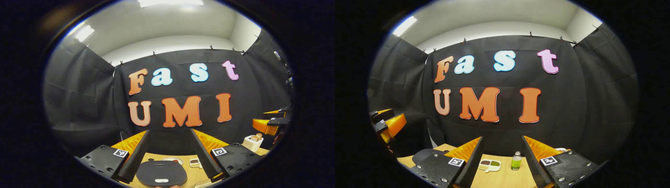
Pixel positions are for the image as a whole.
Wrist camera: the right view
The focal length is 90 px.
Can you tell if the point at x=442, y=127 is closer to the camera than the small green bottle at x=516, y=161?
no

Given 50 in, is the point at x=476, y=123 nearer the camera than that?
yes

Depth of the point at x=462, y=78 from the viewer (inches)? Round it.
It's about 30 in away.

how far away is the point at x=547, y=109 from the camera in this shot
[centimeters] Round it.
Roughly 63 cm from the viewpoint.

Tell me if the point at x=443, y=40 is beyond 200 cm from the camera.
no

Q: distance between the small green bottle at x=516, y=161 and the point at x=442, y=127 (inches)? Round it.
Approximately 31 in.

